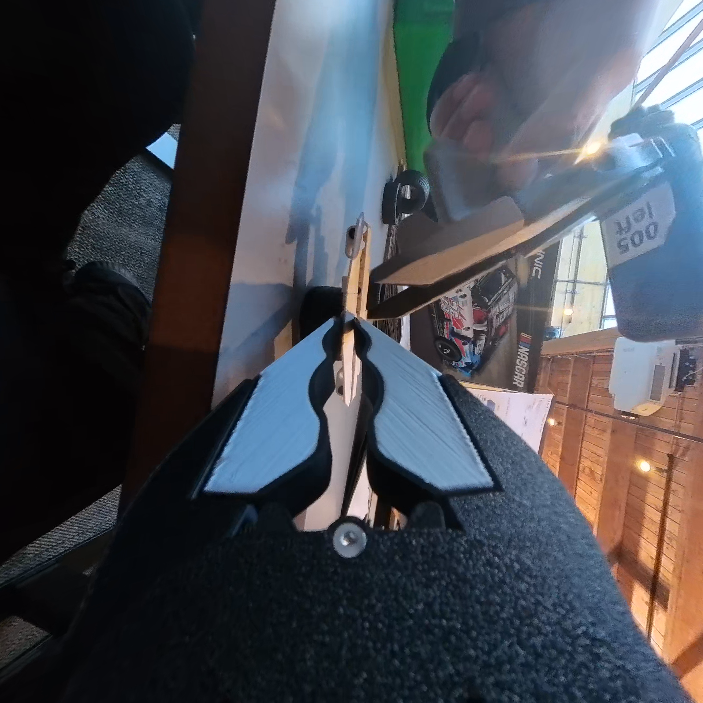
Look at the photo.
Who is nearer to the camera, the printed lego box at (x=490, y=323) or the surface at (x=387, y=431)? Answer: the surface at (x=387, y=431)
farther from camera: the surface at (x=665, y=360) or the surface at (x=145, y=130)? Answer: the surface at (x=665, y=360)
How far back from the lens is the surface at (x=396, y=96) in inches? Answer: 12.1 inches
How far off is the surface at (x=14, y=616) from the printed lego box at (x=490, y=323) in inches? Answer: 43.0 inches
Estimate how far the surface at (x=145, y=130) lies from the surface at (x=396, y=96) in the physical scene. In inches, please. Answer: 9.6 inches
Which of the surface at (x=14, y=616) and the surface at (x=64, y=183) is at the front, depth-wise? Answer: the surface at (x=64, y=183)
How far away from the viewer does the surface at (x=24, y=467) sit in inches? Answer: 5.8 inches
